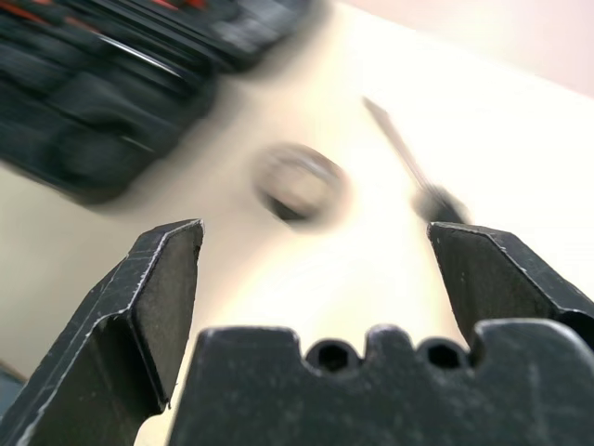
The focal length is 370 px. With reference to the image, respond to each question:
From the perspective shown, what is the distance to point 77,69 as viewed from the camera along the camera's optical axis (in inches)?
10.22

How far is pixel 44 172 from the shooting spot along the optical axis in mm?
211

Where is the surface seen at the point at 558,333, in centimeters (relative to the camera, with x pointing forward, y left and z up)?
(5.0, -3.6, -1.5)

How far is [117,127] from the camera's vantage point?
9.35 inches

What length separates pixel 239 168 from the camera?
0.253 metres

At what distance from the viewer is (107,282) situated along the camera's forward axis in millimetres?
63

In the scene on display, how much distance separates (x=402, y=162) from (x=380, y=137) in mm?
27

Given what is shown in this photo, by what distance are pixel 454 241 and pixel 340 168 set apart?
0.581 ft

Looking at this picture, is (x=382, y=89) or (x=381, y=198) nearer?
(x=381, y=198)

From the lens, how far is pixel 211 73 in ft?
0.860

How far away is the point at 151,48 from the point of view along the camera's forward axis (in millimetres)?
277

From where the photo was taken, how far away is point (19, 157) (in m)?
0.213

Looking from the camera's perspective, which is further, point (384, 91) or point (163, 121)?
point (384, 91)

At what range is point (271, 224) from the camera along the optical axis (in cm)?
23.5

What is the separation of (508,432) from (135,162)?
0.223 metres

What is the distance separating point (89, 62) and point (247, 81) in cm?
11.5

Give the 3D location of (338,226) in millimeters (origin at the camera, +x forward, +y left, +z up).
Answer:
(239, -30, -3)

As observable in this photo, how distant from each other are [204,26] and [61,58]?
4.21 inches

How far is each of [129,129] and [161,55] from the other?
0.251 feet

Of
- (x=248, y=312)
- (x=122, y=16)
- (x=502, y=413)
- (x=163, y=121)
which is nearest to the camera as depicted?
(x=502, y=413)

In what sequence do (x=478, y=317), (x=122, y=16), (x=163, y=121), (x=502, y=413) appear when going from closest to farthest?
(x=502, y=413)
(x=478, y=317)
(x=163, y=121)
(x=122, y=16)

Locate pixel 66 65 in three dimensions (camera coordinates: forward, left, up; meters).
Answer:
(0.261, 0.161, 0.111)
